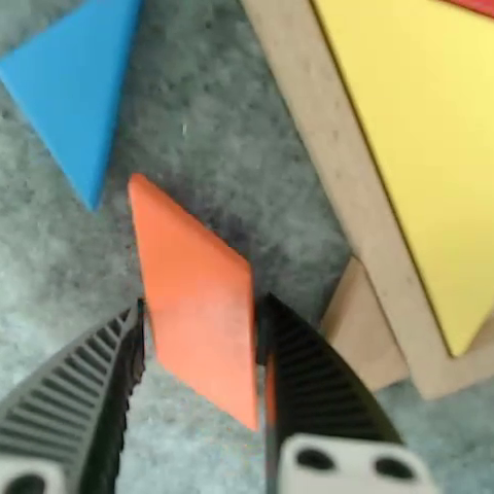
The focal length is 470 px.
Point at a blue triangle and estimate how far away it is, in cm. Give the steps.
Position in the image: (73, 83)
Edge pixels: (0, 81), (118, 105)
Apparent size = sqrt((118 - 0)**2 + (105 - 81)**2) = 120 px
Real size ~ 2.2 cm
Depth = focal length * real size / apparent size = 470 * 2.2 / 120 = 8.6 cm
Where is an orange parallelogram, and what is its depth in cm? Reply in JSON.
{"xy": [196, 303], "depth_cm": 10.7}
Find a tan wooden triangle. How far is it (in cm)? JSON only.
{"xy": [365, 327], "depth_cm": 11.1}
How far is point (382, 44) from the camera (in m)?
0.086
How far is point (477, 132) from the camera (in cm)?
9.3
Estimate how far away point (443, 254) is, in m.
0.103
